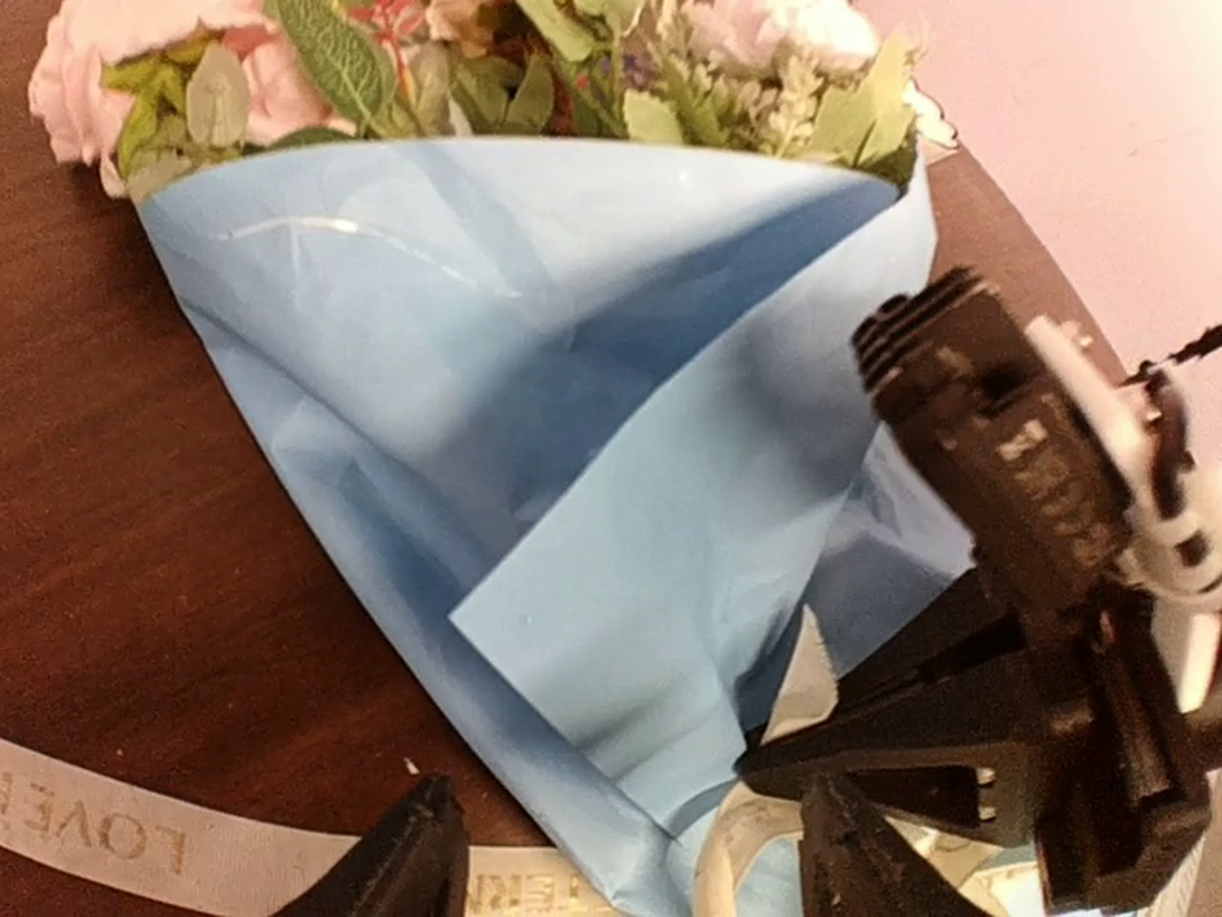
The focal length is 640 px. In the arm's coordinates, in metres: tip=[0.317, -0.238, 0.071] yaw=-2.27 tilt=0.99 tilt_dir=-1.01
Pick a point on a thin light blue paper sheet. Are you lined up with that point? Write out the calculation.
Thin light blue paper sheet: at (541, 377)
Where the gripper would land, going straight down: (531, 804)
Gap right in the image ≈ -0.015 m
Gap up in the image ≈ 0.093 m
Image right, in the arm's axes = (cos(yaw), sin(yaw)) = (cos(-2.27), sin(-2.27)) = (-0.644, -0.765)
Image up, in the arm's axes = (-sin(yaw), cos(yaw)) = (0.765, -0.644)
Move = gap right × image right + gap up × image up = -0.015 × (-0.644, -0.765) + 0.093 × (0.765, -0.644) = (0.081, -0.048) m
New position = tip + move = (0.317, -0.238) + (0.081, -0.048) = (0.398, -0.286) m
Distance to move = √(0.081² + (-0.048)²) = 0.094 m
Lined up (within 0.02 m)? 0.094 ≥ 0.02, so no
